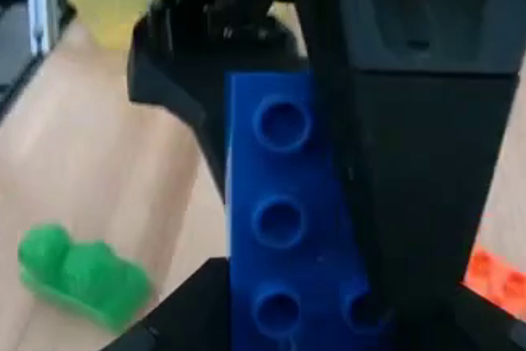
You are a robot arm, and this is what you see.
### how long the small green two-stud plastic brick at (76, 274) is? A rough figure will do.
7 cm.

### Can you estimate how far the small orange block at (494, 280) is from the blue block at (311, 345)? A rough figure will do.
15 cm.

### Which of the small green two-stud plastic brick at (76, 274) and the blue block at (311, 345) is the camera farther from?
The small green two-stud plastic brick.

